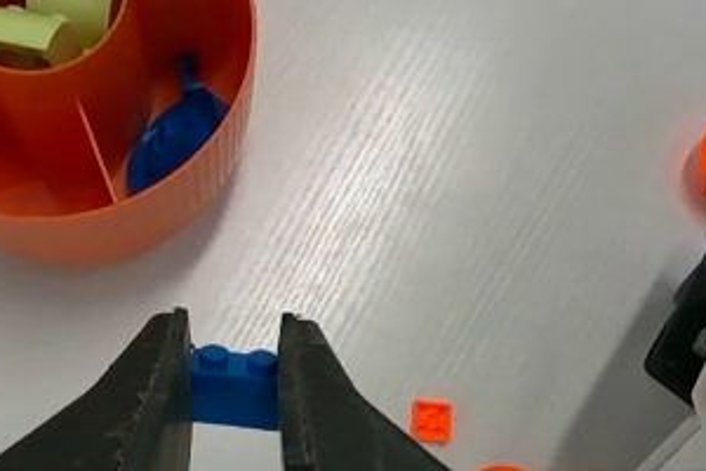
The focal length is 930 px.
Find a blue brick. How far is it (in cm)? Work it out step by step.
Position in the image: (234, 385)
Endpoints: (235, 352), (235, 425)
Size in the image = 425 - 352 = 73 px
Real size: about 1.1 cm
Distance = focal length * real size / size in the image = 930 * 1.1 / 73 = 14.0 cm
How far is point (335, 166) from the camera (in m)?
0.421
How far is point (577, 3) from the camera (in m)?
0.449
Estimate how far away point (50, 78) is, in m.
0.305
